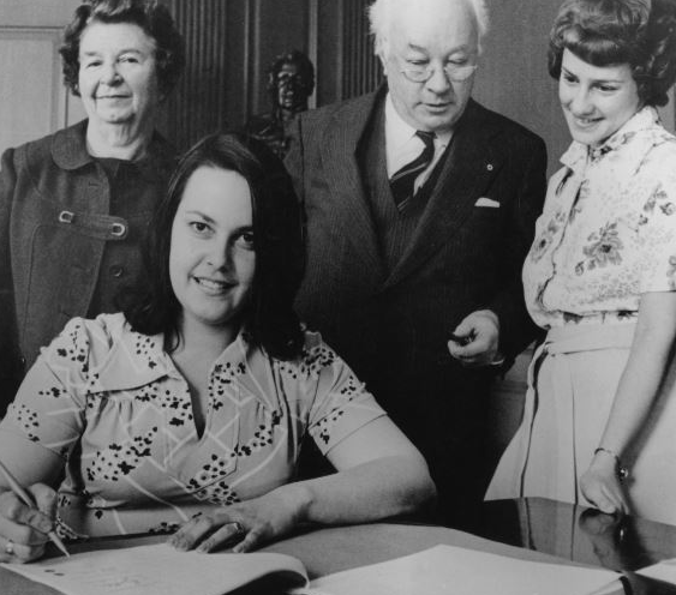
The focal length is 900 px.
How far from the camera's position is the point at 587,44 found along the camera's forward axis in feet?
5.28

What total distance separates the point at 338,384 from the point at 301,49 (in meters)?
0.65

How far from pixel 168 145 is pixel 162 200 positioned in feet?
0.39

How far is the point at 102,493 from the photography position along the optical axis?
1491 mm

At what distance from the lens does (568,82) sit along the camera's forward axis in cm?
163

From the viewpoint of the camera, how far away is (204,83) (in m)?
1.70

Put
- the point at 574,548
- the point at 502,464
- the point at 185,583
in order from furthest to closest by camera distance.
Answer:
the point at 502,464 > the point at 574,548 > the point at 185,583

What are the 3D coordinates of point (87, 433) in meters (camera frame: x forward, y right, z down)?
(1.48, -0.41, 0.22)

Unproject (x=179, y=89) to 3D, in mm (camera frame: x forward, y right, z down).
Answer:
(1686, -296, -388)

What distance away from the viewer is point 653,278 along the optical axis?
4.85ft

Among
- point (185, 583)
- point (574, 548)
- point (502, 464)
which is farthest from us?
point (502, 464)

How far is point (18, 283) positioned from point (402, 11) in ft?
2.88

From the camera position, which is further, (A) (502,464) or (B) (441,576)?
(A) (502,464)

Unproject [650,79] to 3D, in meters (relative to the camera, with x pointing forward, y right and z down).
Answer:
(1.57, 0.54, -0.38)

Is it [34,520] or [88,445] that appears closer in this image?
[34,520]

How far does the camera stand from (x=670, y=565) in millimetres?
1091

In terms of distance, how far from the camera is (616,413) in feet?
4.98

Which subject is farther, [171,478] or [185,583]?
[171,478]

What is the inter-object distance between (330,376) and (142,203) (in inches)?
18.4

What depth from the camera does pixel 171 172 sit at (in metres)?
1.64

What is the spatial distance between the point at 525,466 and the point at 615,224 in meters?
0.47

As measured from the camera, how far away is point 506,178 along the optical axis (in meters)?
1.73

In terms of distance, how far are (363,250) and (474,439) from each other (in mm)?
420
